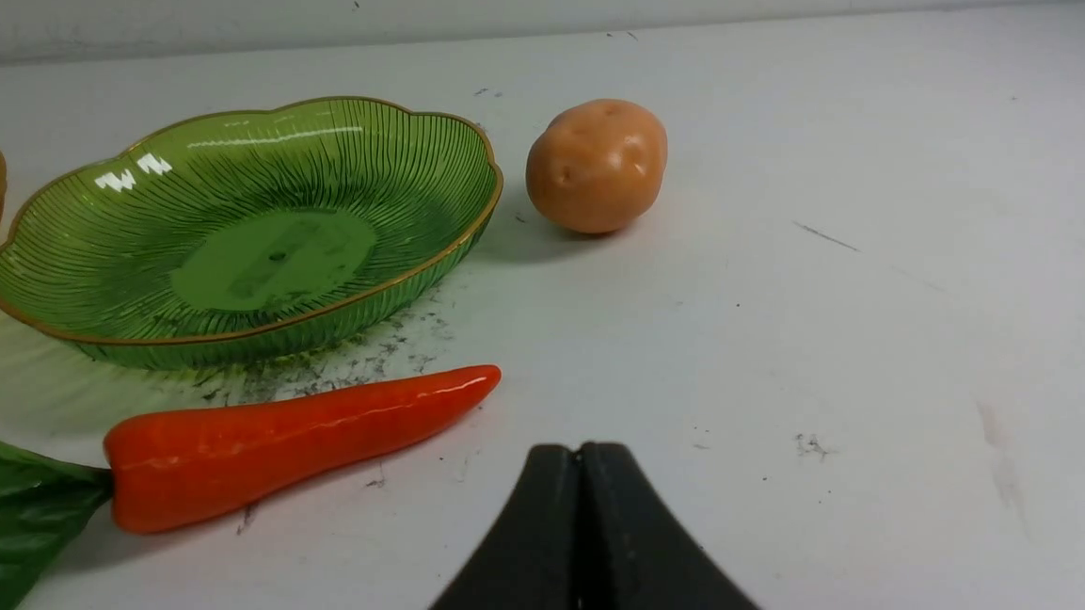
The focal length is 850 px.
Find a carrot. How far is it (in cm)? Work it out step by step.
Position in the image: (199, 460)
Edges: (113, 478), (441, 431)
Size in the image = sqrt((441 - 113)^2 + (478 - 431)^2) = 331 px
Physical size: about 11.3 cm
Distance = focal length * physical size / size in the image = 850 * 11.3 / 331 = 29.0 cm
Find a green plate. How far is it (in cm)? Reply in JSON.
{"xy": [233, 244], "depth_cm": 48.0}
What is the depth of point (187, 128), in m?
0.53
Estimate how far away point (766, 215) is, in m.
0.46
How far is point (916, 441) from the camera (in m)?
0.32
